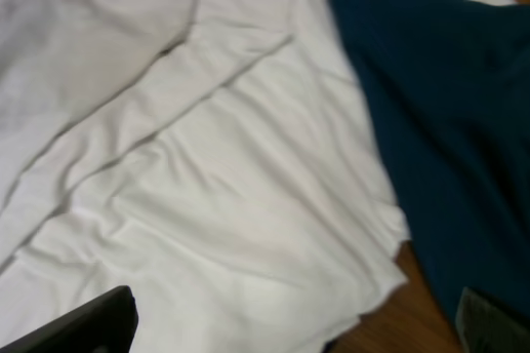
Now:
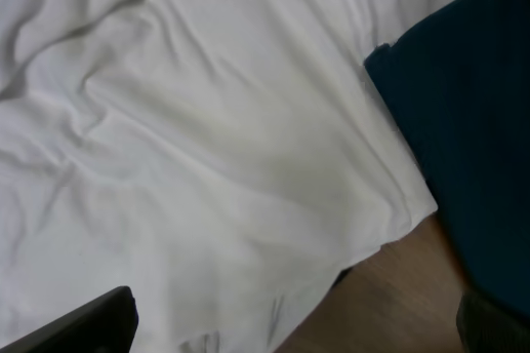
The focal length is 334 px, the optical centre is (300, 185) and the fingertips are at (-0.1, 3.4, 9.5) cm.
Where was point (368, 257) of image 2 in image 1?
[349, 329]
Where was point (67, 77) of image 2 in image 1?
[99, 196]
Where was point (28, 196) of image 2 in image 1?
[64, 288]
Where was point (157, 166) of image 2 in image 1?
[163, 258]
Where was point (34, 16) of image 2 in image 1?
[81, 159]
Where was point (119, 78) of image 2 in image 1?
[136, 194]
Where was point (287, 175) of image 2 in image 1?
[269, 259]
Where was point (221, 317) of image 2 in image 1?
out of view
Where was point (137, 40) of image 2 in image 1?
[149, 166]
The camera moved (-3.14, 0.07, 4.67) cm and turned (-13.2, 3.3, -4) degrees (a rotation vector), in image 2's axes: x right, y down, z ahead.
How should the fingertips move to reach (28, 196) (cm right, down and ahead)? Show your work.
Same point in image 1: (64, 288)
Lens distortion: small, but the shift is too small to rely on once the turn is undone
Depth by eye ≈ 16.9 cm
Right of the camera ≈ -14.0 cm
Down from the camera ≈ 0.6 cm
Offset = (right, down, depth) − fingertips = (-14.0, 0.6, 16.9) − (-0.1, 3.4, 9.5) = (-13.9, -2.8, 7.4) cm
Between the fingers? no
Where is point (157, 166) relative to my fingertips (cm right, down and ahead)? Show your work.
Same point in image 1: (163, 258)
Lens distortion: small
With the camera's turn undone = (163, 258) rotated by (13.2, -3.3, 4) degrees = (141, 170)
Parallax in x = 141 − 157 = -16 px
Pixels from centre = 141 − 300 = -159 px
Depth = (focal length × move right − pixels from centre × move ahead) ÷ parallax = (334 × (-3.14) − (-159) × 4.67) ÷ (-16) = (-1048.76 − (-742.53)) ÷ (-16) = -306.23 ÷ (-16) = 19.1 cm
Right of the camera = (x − centre x) × depth ÷ focal length = (157 − 300) × 19.1 ÷ 334 = -8.2 cm
Down from the camera = (y − centre y) × depth ÷ focal length = (166 − 185) × 19.1 ÷ 334 = -1.1 cm
Offset = (right, down, depth) − fingertips = (-8.2, -1.1, 19.1) − (-0.1, 3.4, 9.5) = (-8.1, -4.5, 9.6) cm
Between the fingers? no
